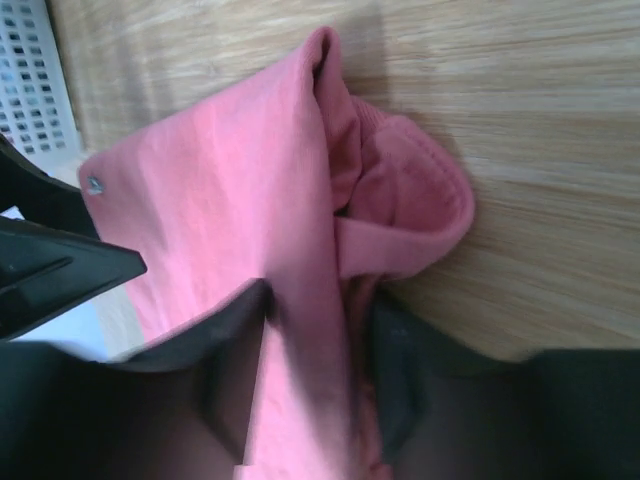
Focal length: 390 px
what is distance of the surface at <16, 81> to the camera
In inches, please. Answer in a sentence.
The distance from the camera to the surface at <16, 81> is 13.2 inches.
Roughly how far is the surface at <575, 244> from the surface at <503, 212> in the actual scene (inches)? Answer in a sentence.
From the surface at <575, 244> to the surface at <503, 212> it is 0.7 inches.
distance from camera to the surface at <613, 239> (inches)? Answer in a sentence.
The camera is separated from the surface at <613, 239> by 3.4 inches.
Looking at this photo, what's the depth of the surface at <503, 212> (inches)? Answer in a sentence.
The estimated depth of the surface at <503, 212> from the camera is 4.1 inches.
